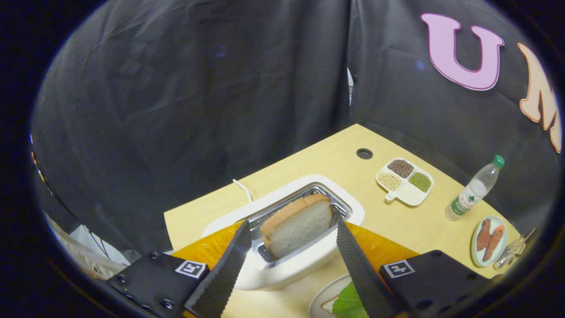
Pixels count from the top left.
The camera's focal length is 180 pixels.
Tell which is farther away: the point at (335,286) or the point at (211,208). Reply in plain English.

Comparing the point at (211,208) and the point at (335,286), the more distant object is the point at (211,208).

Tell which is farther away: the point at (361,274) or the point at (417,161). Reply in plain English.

Comparing the point at (417,161) and the point at (361,274), the more distant object is the point at (417,161).

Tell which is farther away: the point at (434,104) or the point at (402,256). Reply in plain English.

Comparing the point at (402,256) and the point at (434,104), the more distant object is the point at (434,104).

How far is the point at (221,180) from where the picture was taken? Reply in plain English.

The z-distance from the camera to the point at (221,180) is 65.8 cm.

